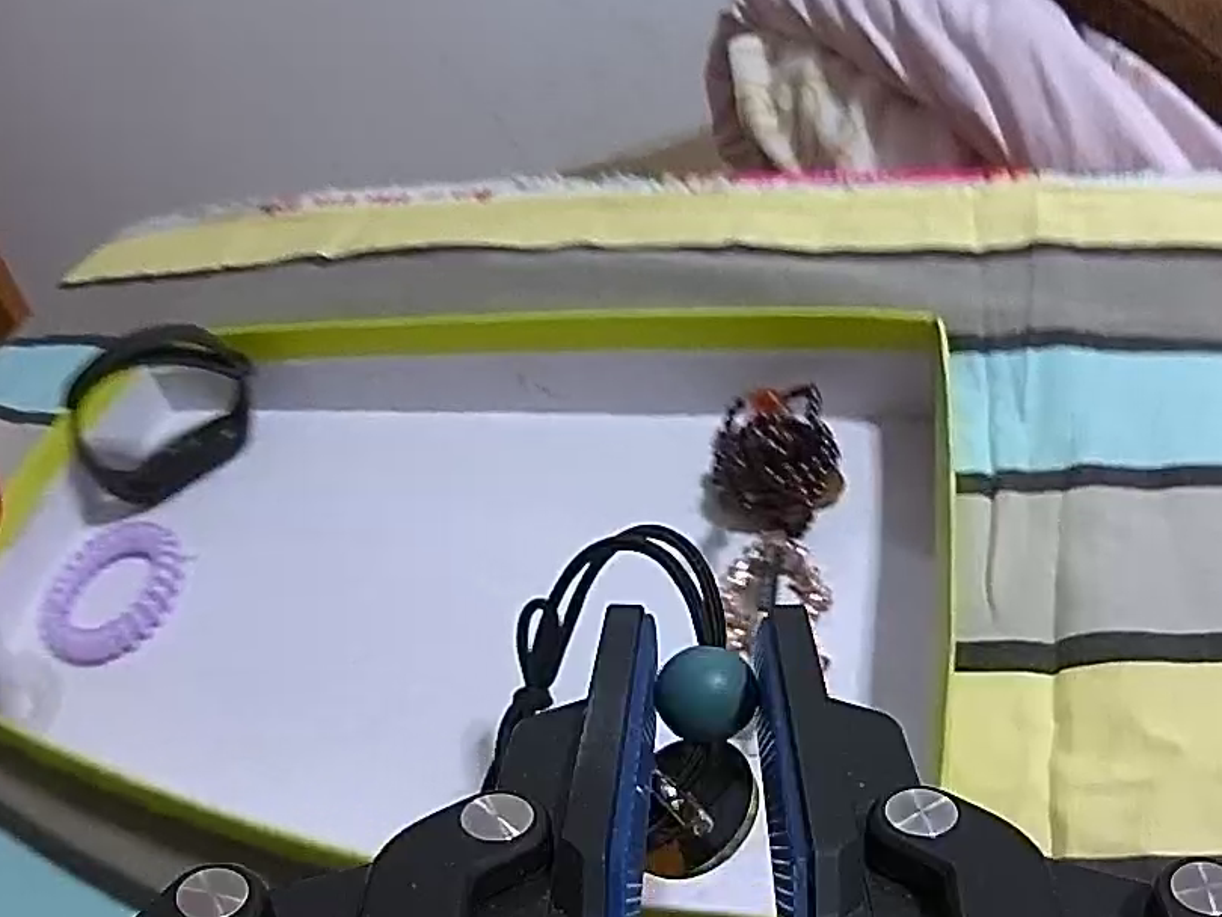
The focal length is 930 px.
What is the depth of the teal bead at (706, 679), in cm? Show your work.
True size ≈ 1.1 cm
Endpoints: (706, 646), (706, 741)
Size in the image = 741 - 646 = 95 px
Distance from the camera = focal length * true size / size in the image = 930 * 1.1 / 95 = 10.8 cm
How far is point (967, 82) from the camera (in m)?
0.462
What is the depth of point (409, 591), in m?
0.228
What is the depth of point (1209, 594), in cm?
18.3
